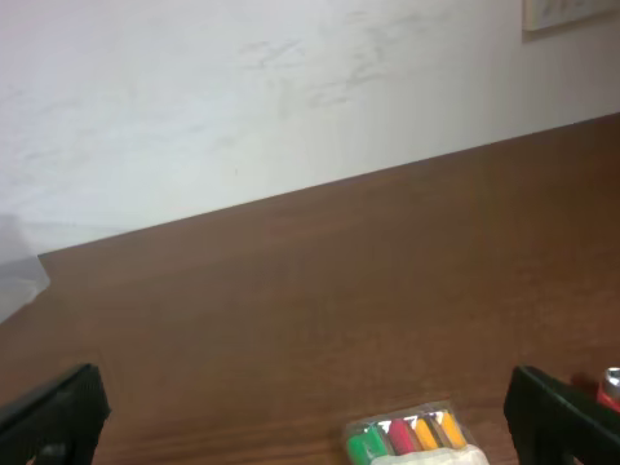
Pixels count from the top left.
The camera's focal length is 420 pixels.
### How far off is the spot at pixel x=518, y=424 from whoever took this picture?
9.0 centimetres

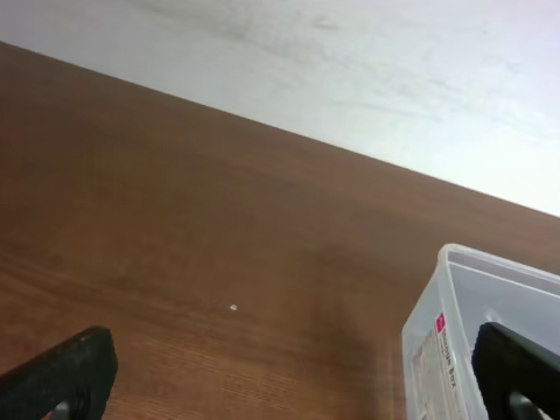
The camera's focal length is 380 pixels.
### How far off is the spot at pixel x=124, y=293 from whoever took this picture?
30.8 centimetres

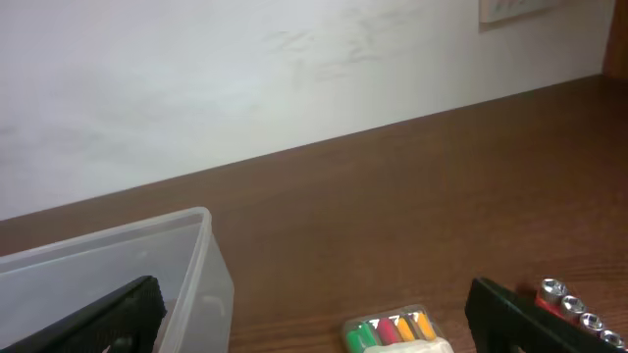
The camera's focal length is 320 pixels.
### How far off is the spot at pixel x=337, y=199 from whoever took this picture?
44.6 centimetres

